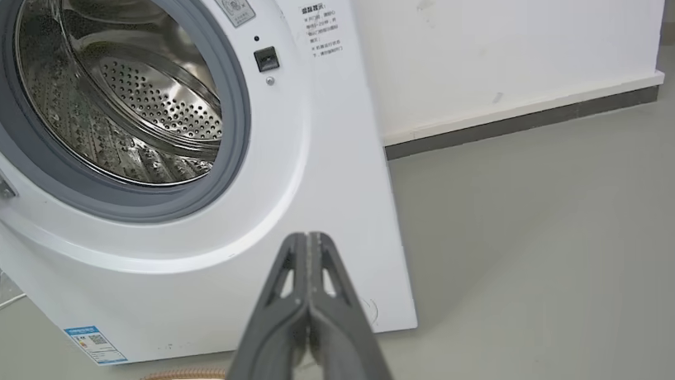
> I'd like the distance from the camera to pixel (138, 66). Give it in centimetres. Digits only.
81.3
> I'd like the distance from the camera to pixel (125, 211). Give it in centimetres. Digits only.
54.8
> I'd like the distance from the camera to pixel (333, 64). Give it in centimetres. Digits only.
41.7
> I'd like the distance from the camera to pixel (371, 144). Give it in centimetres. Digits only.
46.7
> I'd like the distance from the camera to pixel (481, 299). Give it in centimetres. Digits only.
71.0
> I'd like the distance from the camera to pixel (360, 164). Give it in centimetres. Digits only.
48.1
